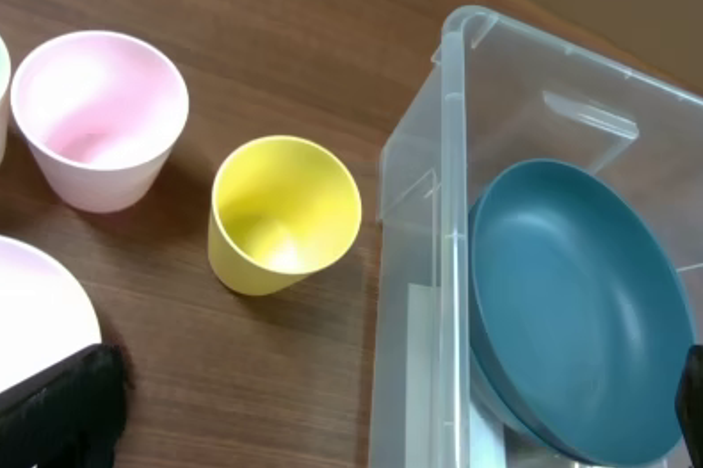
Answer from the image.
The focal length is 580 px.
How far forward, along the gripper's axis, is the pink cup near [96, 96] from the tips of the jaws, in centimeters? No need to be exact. Looks like 24 centimeters.
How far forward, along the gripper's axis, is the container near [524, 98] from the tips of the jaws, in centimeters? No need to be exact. Looks like 31 centimeters.
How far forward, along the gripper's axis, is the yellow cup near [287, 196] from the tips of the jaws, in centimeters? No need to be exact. Looks like 24 centimeters.
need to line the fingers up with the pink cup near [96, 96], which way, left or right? Confirmed: left.
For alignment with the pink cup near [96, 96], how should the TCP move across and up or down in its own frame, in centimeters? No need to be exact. In the gripper frame, pointing the fingers straight at the pink cup near [96, 96] calls for a shift of 17 centimeters to the left and 3 centimeters down.
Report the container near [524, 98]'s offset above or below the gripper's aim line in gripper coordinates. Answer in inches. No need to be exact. The TCP, moving up or down in the tool frame to center on the container near [524, 98], needs to go 2 inches down.
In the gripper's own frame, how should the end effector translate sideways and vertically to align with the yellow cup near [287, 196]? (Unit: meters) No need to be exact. Move 0.07 meters to the left and 0.10 meters down.
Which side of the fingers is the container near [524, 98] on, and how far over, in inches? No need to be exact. Looks like 3 inches to the right.
